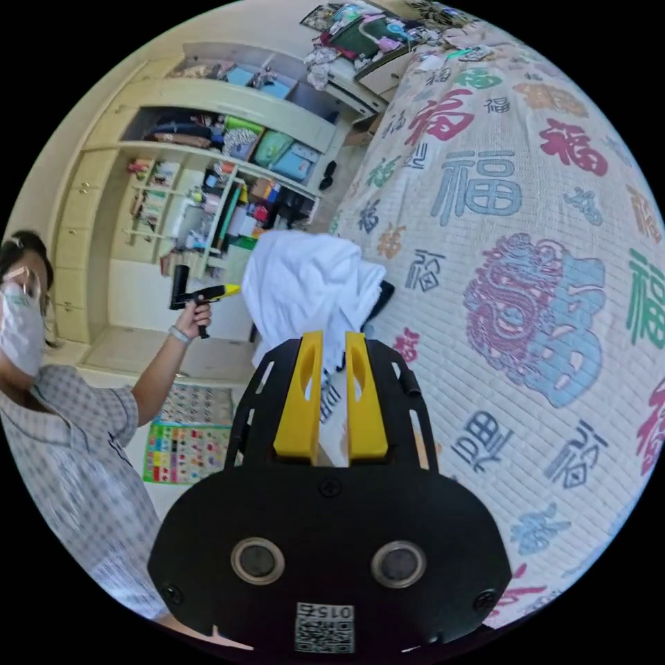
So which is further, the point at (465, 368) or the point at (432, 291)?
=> The point at (432, 291)
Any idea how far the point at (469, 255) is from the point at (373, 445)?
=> 7.8 inches
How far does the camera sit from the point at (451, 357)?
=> 6.6 inches
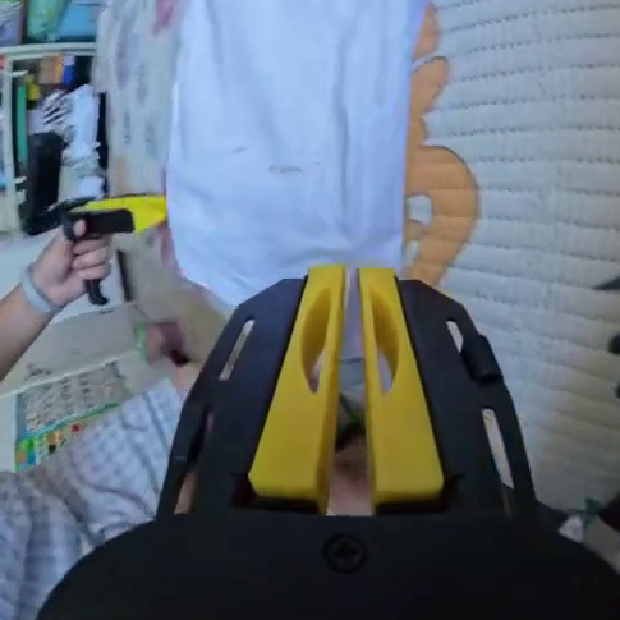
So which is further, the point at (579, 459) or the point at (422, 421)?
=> The point at (579, 459)
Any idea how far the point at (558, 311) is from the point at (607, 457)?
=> 3.3 inches
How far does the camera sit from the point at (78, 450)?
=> 16.7 inches
